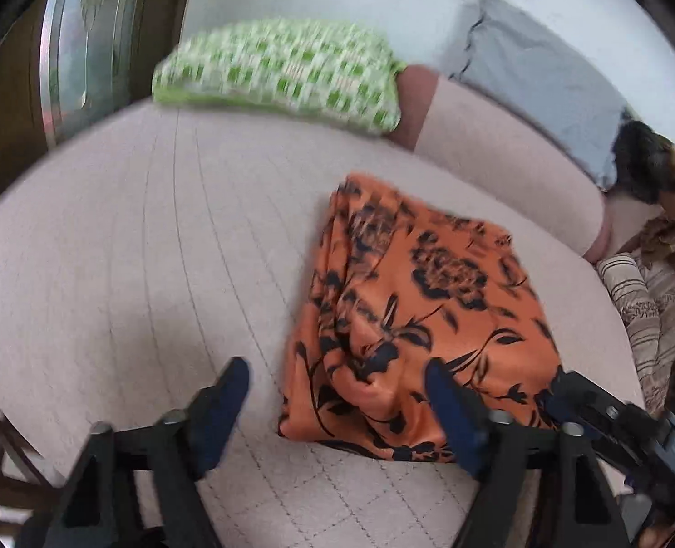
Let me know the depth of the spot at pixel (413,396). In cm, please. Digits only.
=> 13.8
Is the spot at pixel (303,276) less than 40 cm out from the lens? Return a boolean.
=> true
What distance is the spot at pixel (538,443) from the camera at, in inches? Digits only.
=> 2.3
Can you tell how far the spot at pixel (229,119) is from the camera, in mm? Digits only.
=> 443
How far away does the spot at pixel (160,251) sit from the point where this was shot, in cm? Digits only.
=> 21.8
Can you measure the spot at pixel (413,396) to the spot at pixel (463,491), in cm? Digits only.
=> 11.3
